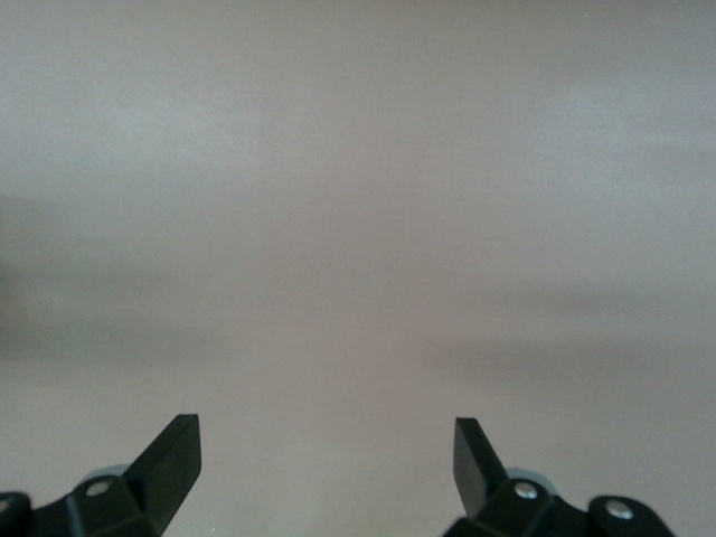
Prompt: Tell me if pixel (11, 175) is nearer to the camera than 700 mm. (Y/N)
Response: Y

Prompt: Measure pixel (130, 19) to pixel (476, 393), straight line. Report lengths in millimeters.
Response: 601

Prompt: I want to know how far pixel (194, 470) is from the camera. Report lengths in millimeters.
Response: 143

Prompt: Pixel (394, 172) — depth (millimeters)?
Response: 503

